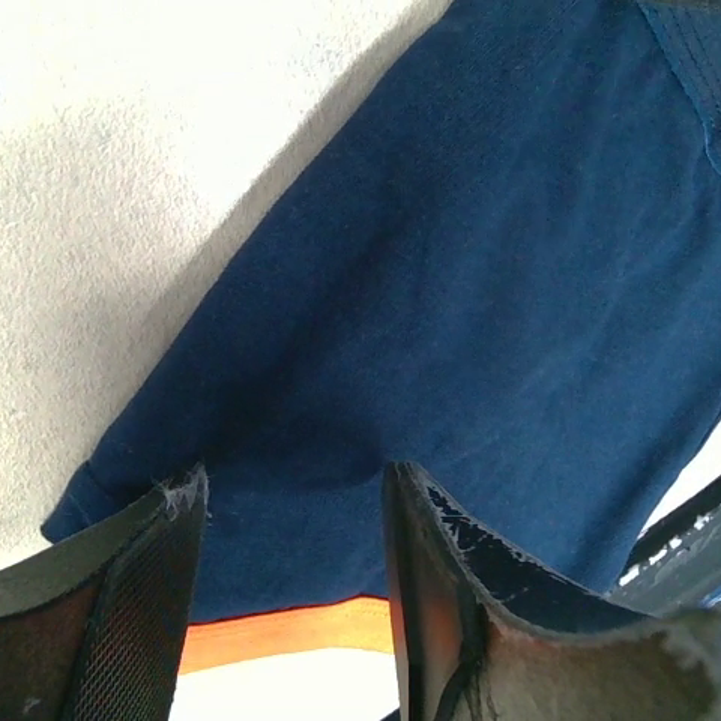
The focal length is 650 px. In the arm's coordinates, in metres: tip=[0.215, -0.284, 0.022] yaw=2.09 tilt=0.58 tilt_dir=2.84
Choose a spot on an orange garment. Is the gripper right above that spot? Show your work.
Orange garment: at (350, 624)
Going straight down, the gripper lands at: (290, 454)
Offset right in the image ≈ 0.017 m
Offset up in the image ≈ -0.066 m
Image right, in the arm's axes = (cos(yaw), sin(yaw)) = (cos(2.09), sin(2.09)) = (-0.496, 0.868)
Image up, in the arm's axes = (-sin(yaw), cos(yaw)) = (-0.868, -0.496)
Move = offset right · image right + offset up · image up = 0.017 · (-0.496, 0.868) + (-0.066) · (-0.868, -0.496) = (0.049, 0.047) m
Target = tip + move = (0.215, -0.284) + (0.049, 0.047) = (0.264, -0.237) m
Distance to move = √(0.049² + 0.047²) = 0.068 m
Lined up (within 0.02 m)? 0.068 ≥ 0.02, so no
